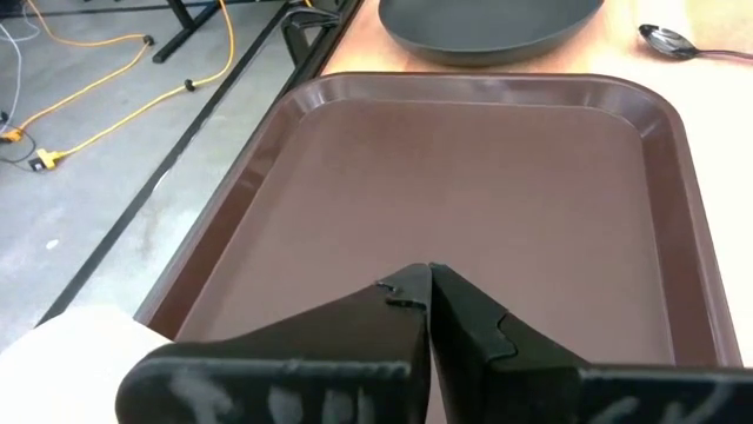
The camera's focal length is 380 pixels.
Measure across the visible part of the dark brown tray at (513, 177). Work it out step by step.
Real size ≈ 36.3 cm
Opposite edges: (215, 198), (706, 224)
Size in the image = √((706 - 215)² + (224 - 198)²) = 492 px
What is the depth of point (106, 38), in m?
3.105
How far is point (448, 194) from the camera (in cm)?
31.4
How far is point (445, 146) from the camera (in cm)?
34.8
